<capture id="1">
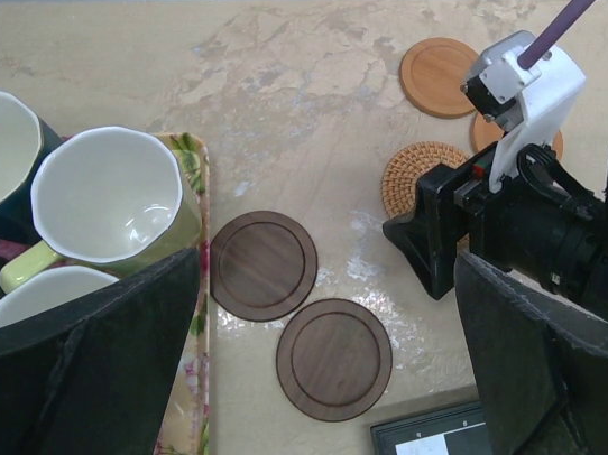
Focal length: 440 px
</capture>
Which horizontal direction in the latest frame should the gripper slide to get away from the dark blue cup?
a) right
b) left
a
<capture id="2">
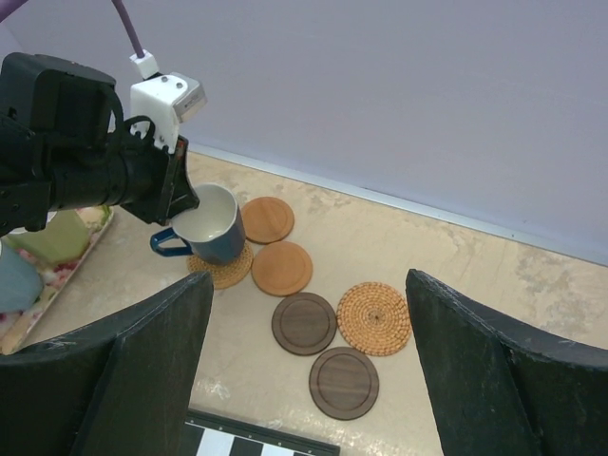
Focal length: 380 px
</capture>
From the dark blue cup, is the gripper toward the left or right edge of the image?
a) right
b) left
a
